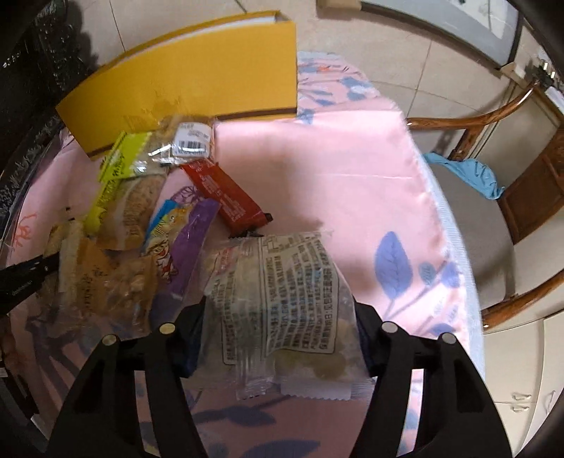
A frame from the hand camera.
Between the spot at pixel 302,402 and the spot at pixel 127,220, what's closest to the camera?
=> the spot at pixel 302,402
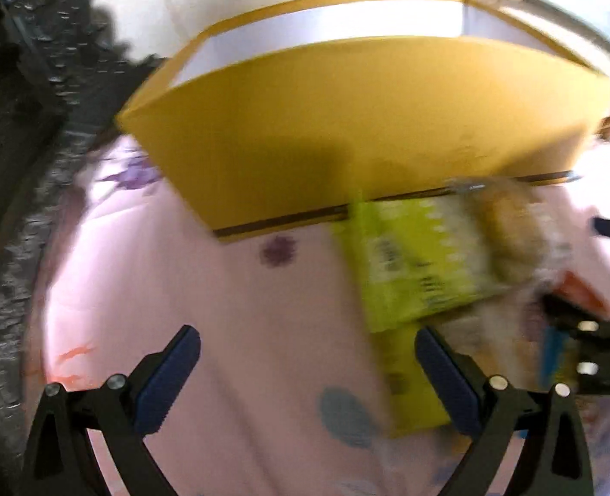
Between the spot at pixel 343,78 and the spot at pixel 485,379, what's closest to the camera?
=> the spot at pixel 485,379
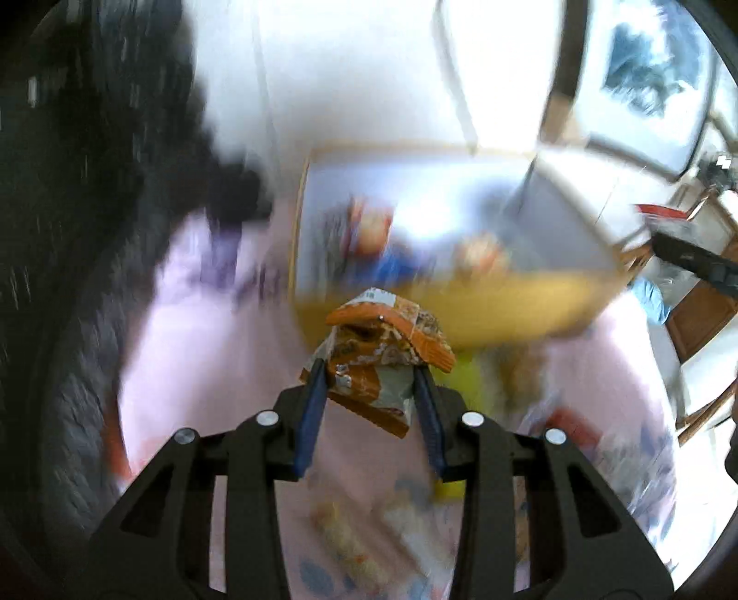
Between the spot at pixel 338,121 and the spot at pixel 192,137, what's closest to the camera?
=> the spot at pixel 192,137
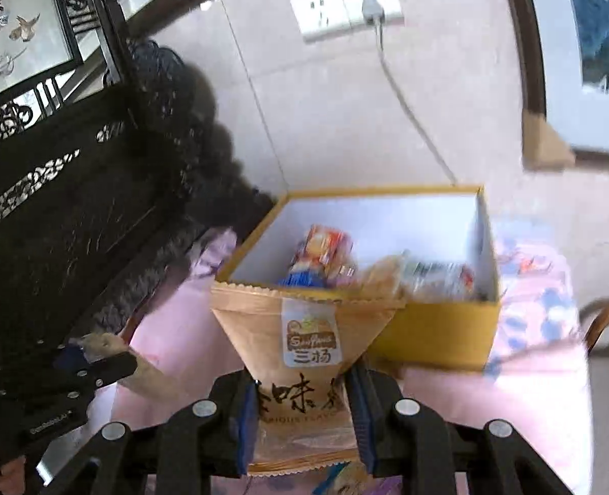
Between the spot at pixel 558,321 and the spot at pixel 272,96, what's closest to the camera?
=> the spot at pixel 558,321
